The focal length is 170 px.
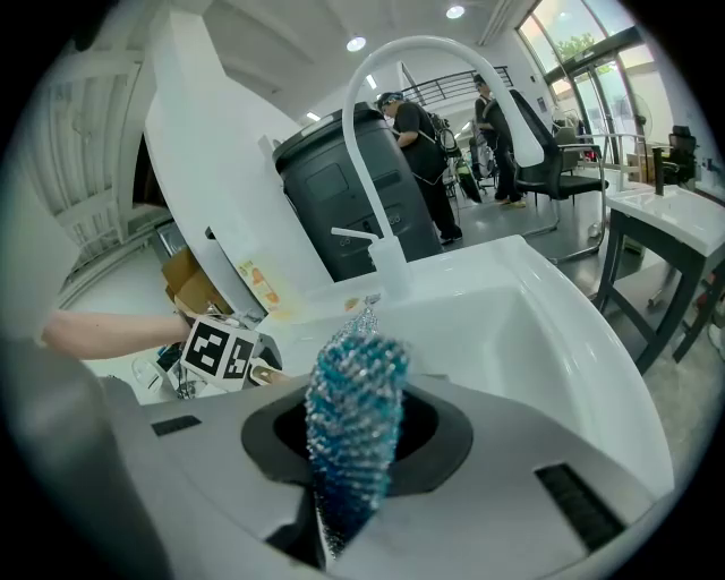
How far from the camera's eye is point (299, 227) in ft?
2.185

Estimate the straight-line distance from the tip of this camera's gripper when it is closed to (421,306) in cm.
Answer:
22.4

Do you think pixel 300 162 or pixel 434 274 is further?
pixel 300 162

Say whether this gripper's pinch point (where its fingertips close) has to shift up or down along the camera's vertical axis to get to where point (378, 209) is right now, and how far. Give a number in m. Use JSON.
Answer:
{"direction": "up", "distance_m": 0.177}

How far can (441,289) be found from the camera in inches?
11.24

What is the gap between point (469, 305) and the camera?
0.260 metres

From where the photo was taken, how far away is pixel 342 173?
1.998 feet

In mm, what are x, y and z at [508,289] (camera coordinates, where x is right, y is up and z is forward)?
(220, -3, 212)

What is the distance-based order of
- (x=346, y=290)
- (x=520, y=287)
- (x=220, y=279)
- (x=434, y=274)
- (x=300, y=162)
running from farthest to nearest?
(x=220, y=279), (x=300, y=162), (x=346, y=290), (x=434, y=274), (x=520, y=287)

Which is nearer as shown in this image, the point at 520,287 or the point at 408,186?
the point at 520,287

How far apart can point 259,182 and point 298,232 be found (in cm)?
24.2

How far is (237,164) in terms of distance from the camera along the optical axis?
16.81 inches

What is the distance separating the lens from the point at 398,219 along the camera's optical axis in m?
0.689

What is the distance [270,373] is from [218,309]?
0.705 m

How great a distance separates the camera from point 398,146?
591 millimetres

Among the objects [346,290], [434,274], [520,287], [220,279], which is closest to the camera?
[520,287]

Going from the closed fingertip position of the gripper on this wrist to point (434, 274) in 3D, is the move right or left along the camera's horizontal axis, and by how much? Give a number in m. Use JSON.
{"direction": "right", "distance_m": 0.147}

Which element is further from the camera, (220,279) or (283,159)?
(220,279)

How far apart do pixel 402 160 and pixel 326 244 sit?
0.491 metres

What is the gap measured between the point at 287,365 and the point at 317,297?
199 mm

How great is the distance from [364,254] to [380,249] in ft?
1.577

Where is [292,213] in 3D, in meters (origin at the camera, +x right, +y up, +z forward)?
(-0.285, 0.305, 0.642)

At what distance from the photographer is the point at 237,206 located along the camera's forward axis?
424 mm

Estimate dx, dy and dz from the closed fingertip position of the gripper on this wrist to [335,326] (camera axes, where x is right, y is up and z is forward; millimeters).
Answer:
(-54, -38, 283)

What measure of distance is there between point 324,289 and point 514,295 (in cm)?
43.4

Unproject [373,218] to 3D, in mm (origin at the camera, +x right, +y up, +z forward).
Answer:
(46, 291, 684)

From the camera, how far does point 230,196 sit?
15.99 inches
